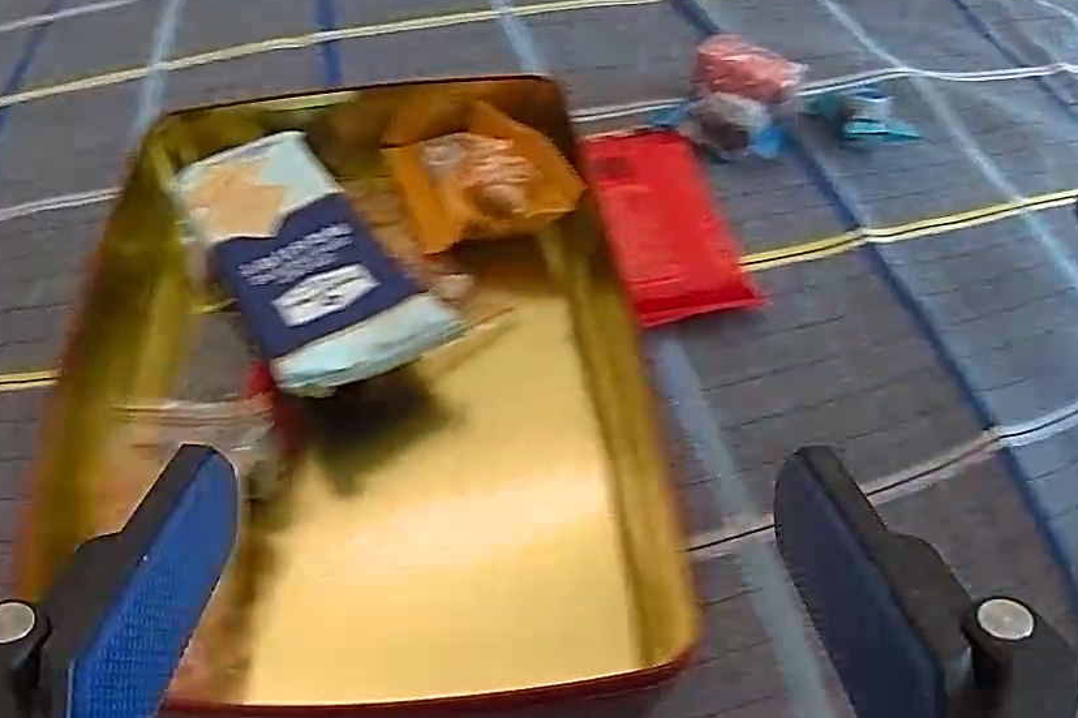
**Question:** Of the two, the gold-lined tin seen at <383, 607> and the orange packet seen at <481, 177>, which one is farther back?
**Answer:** The orange packet.

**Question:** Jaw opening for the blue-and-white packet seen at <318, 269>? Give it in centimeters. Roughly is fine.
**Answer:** 5 centimeters.

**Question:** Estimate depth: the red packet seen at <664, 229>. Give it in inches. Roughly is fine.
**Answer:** 12 inches.

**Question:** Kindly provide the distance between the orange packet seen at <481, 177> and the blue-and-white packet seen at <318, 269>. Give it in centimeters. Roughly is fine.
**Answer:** 8 centimeters.

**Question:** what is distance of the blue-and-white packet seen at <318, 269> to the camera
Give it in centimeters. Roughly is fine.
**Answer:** 26 centimeters.

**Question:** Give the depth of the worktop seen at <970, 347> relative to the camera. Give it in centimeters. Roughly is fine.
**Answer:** 28 centimeters.

